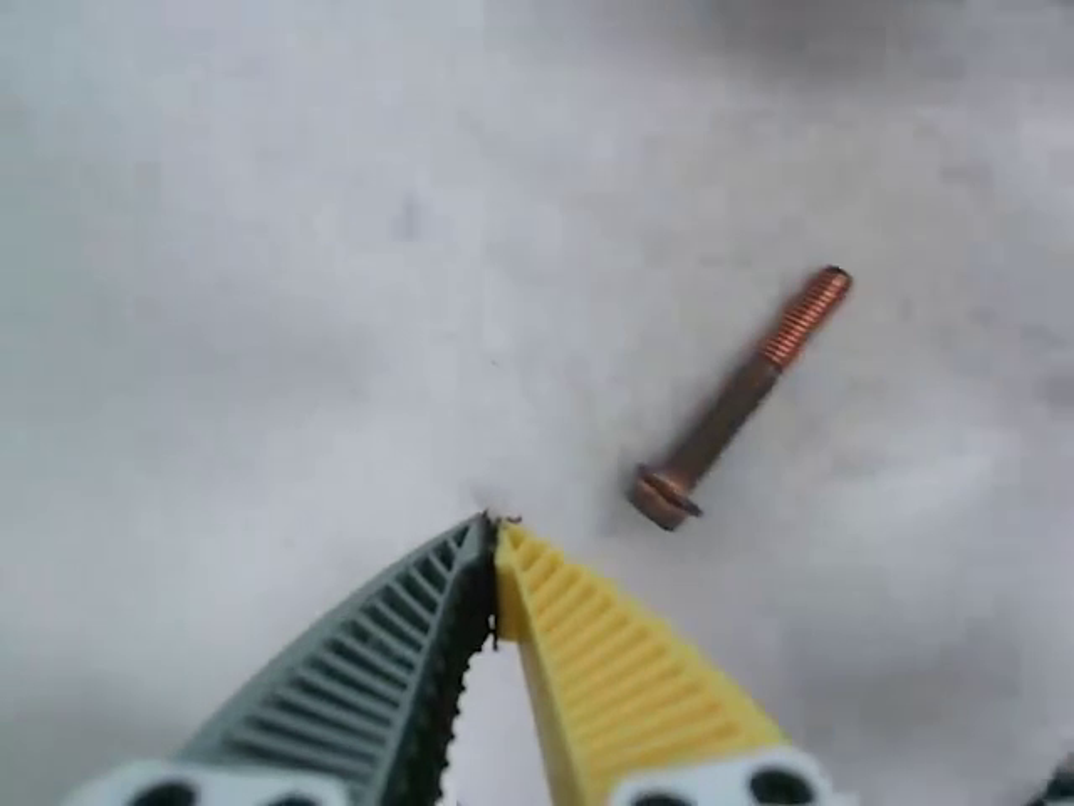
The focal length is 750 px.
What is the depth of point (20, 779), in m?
0.20
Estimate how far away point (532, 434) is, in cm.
19.5
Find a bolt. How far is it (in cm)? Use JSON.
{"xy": [739, 398], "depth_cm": 18.7}
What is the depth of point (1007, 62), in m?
0.19
